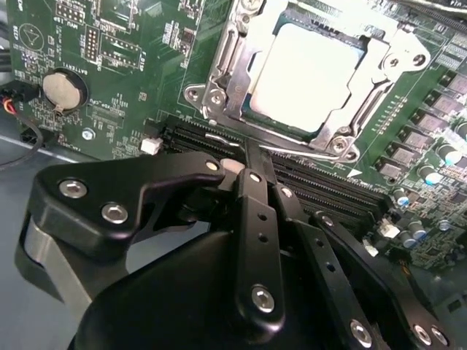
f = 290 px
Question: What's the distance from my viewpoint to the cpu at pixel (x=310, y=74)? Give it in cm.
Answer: 13.5 centimeters.

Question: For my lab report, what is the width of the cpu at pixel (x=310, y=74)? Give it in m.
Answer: 0.044 meters.

